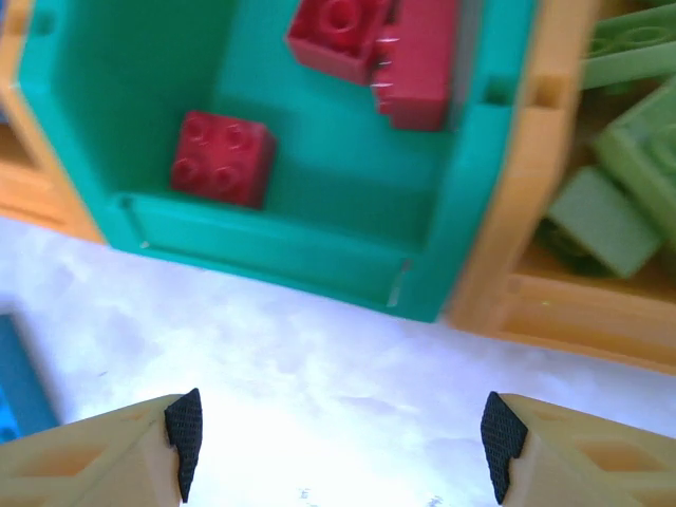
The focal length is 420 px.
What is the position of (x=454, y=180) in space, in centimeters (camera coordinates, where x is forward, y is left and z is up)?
(9.2, -2.6, 1.7)

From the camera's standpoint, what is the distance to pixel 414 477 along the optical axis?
0.16 meters

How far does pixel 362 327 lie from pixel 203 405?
7.8cm

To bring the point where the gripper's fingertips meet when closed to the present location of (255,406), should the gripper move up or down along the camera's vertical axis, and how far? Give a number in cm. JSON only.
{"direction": "down", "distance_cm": 2.7}

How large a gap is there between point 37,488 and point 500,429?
8.0 cm

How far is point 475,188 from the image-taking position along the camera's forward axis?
0.09 m

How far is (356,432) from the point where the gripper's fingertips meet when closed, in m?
0.08

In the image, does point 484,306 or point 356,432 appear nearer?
point 484,306

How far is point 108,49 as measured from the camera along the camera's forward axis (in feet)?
0.39

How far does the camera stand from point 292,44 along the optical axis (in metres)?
0.15

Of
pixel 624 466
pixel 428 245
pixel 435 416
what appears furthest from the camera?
pixel 435 416

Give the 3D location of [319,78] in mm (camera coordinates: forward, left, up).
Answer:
(172, 8, 75)

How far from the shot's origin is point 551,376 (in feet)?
0.52

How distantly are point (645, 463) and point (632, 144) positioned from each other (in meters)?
0.09

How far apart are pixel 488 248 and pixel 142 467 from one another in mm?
86

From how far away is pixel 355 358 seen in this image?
16.9cm

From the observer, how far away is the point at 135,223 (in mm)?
139

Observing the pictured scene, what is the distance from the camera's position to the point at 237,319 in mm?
178

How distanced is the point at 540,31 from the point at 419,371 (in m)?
0.12

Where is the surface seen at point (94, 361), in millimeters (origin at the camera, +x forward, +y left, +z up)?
(188, 111, -47)

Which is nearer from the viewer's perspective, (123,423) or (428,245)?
(123,423)

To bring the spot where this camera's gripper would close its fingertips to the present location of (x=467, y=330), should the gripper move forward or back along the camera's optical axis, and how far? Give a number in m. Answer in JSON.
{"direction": "forward", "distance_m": 0.035}

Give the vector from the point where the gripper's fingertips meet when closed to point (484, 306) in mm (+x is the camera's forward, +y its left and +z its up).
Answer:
(25, -41, 21)

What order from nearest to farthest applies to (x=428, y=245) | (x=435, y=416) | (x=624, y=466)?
(x=624, y=466)
(x=428, y=245)
(x=435, y=416)

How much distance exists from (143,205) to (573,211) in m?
0.13

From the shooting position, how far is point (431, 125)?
6.12 inches
